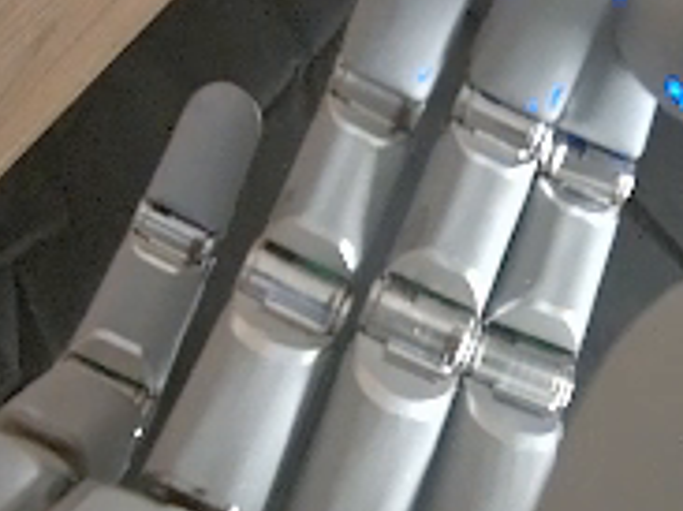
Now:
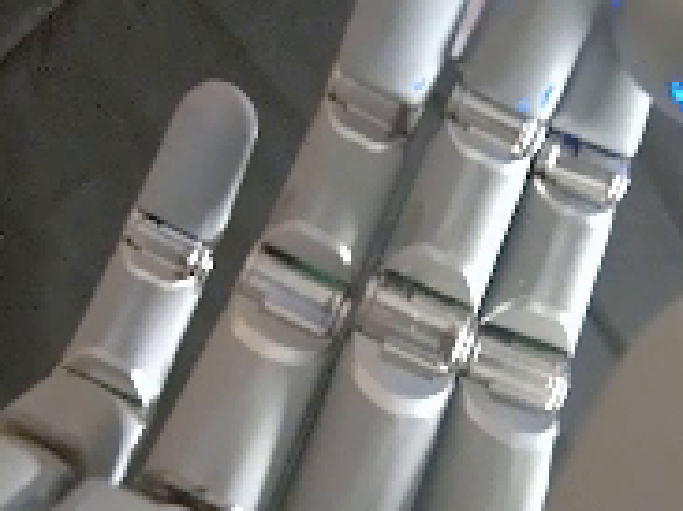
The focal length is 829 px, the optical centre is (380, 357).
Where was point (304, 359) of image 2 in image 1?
moved
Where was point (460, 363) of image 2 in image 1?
moved
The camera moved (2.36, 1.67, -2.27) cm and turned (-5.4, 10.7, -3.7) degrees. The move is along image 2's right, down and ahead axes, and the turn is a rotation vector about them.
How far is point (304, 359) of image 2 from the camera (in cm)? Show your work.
Same point in image 1: it moved, so can't triangulate
Estimated depth ≈ 11.5 cm
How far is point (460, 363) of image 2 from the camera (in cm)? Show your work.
Same point in image 1: it moved, so can't triangulate
Estimated depth ≈ 11.8 cm
